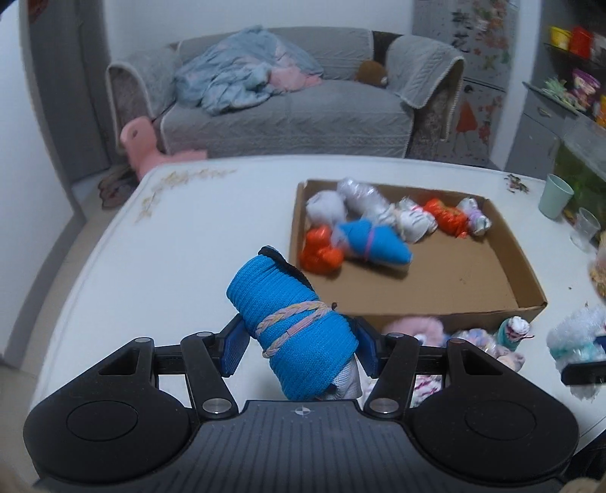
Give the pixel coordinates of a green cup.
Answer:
[555, 197]

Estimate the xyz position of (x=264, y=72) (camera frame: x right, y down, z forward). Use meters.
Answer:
(-0.172, -0.852, 1.074)

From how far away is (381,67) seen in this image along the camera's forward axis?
4.047ft

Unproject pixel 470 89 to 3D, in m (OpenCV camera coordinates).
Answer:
(0.903, -0.918, 1.120)

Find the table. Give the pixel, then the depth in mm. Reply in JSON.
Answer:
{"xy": [171, 266], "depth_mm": 360}

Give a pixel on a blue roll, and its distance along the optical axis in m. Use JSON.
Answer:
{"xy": [292, 322], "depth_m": 0.126}

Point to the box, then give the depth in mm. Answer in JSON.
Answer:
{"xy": [492, 315], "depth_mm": 254}

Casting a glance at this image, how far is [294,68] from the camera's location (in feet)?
4.033

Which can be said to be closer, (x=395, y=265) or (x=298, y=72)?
(x=395, y=265)

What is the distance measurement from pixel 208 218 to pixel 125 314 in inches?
7.85

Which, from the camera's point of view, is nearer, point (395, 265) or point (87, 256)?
point (395, 265)

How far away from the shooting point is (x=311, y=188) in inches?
16.44

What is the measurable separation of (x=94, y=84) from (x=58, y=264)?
1.188 metres

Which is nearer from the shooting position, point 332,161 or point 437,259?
point 437,259

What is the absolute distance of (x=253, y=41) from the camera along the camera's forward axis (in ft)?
3.751

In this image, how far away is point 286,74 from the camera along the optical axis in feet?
3.841

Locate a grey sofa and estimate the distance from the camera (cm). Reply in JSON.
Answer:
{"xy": [288, 110], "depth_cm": 106.8}

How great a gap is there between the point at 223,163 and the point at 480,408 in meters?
0.595

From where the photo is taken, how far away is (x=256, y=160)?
558mm

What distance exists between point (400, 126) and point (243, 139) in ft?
2.252

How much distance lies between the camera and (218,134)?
3.556 feet

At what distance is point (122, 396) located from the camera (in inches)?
2.22
